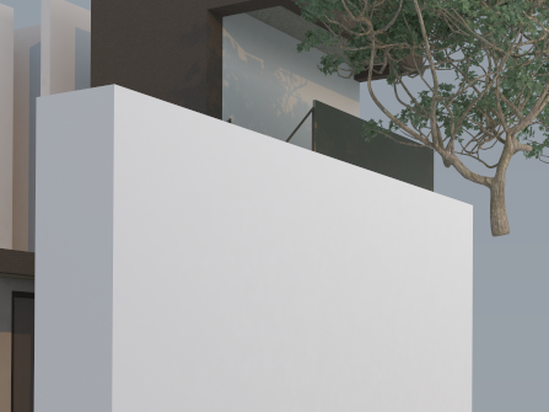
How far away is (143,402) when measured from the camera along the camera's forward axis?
5.03m

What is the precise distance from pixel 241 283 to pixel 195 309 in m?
0.43

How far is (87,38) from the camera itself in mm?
15121

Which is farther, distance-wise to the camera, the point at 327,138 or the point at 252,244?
the point at 327,138

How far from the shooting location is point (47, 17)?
1458cm

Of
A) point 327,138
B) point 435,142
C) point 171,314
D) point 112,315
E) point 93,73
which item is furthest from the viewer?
point 93,73

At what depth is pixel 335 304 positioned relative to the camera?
663 cm

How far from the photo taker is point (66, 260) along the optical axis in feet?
16.7

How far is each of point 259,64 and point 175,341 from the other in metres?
8.67

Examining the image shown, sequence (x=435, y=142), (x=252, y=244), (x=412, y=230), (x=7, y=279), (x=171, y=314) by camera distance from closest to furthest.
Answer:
(x=171, y=314) → (x=252, y=244) → (x=412, y=230) → (x=435, y=142) → (x=7, y=279)

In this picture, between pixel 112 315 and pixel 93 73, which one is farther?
pixel 93 73

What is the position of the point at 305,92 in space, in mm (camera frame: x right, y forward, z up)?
(406, 14484, 1451)

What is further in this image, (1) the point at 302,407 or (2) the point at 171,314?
(1) the point at 302,407

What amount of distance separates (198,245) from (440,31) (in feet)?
21.6

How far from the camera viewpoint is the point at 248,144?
19.5ft

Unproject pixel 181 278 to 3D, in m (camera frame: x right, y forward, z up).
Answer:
(-0.46, 5.36, -0.36)

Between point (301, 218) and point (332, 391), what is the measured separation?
108 centimetres

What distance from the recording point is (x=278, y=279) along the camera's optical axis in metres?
6.09

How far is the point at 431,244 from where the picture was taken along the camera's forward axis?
25.8 ft

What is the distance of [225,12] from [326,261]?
6.85 meters

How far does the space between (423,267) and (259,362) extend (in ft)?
7.23

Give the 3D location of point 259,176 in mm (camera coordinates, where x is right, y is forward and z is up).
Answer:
(-79, 6017, 156)

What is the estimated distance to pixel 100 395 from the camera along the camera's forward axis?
4897 millimetres
